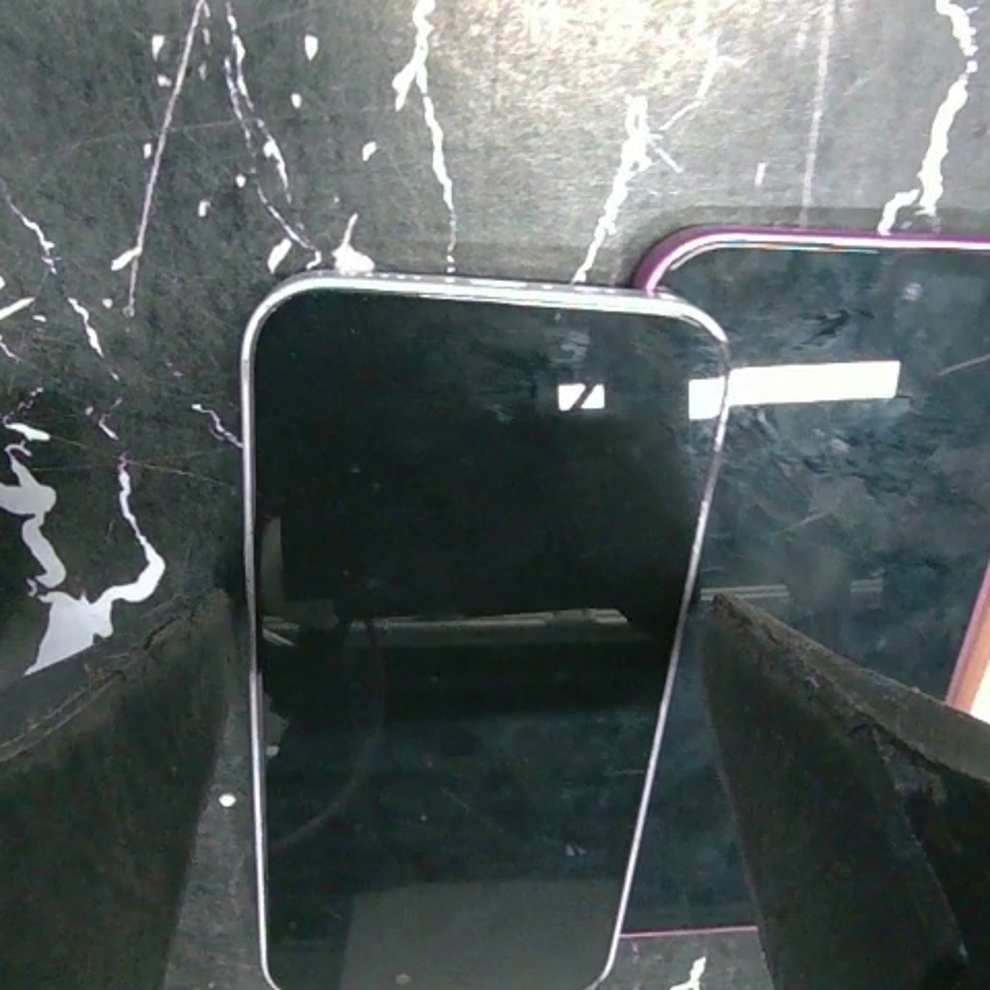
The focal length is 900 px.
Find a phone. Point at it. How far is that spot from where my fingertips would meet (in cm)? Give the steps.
Where the fingertips would meet: pixel (464, 610), depth ≈ 14.9 cm
Phone: pixel (485, 417), depth ≈ 13.2 cm
Ahead = object depth − fingertip depth = 13.2 − 14.9 = -1.7 cm
Right of the fingertips ≈ 0.3 cm
Down from the fingertips ≈ -3.0 cm
Total distance = √(ahead² + right² + down²) = √((-1.7)² + 0.3² + (-3.0)²) = 3.5 cm
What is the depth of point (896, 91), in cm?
13.1
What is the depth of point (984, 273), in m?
0.14
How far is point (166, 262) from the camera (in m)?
0.13
